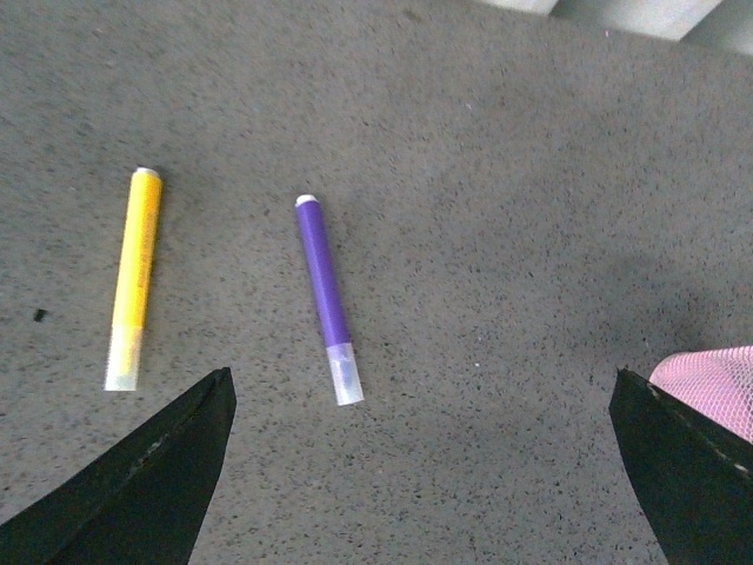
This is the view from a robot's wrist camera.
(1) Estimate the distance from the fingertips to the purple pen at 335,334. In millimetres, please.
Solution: 177 millimeters away.
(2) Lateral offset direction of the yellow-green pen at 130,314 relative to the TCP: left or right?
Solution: It's left for the yellow-green pen at 130,314.
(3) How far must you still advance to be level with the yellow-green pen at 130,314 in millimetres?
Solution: The yellow-green pen at 130,314 is 139 millimeters ahead.
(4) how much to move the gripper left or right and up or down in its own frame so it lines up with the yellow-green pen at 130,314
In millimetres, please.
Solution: The gripper should go 144 millimeters left and 71 millimeters down.
